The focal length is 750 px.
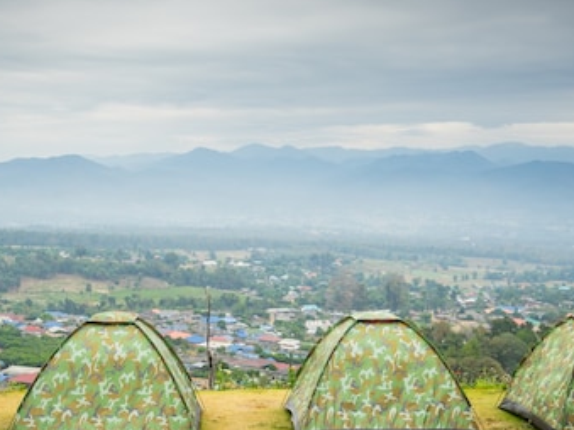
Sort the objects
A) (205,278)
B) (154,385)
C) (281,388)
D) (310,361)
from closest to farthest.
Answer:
1. (154,385)
2. (310,361)
3. (281,388)
4. (205,278)

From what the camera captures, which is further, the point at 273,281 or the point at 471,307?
the point at 273,281

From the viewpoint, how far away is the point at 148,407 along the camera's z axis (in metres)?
9.65

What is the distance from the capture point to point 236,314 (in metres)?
48.9

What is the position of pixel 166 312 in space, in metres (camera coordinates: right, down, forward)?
(-8.51, 6.90, 52.78)

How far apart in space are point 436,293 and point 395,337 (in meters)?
61.7

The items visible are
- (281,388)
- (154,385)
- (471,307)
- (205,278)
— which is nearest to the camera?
(154,385)

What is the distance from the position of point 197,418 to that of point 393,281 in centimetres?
4465

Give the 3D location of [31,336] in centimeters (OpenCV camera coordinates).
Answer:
(-1128, 536, 3258)

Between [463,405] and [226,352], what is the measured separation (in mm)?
13045

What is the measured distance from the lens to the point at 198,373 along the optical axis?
15817mm

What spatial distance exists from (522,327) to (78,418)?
16883mm

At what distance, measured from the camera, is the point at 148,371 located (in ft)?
32.0

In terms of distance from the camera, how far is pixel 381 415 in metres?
10.1

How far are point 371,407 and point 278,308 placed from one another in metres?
41.4

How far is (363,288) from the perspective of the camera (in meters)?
63.4

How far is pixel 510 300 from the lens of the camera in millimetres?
67477

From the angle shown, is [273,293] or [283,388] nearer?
[283,388]

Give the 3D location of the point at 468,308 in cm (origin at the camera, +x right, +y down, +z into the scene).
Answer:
(1371, 717, 5846)

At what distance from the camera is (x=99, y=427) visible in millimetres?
9507

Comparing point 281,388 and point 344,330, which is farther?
point 281,388

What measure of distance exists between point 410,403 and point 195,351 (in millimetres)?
16240

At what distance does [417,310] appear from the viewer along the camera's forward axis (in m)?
57.1
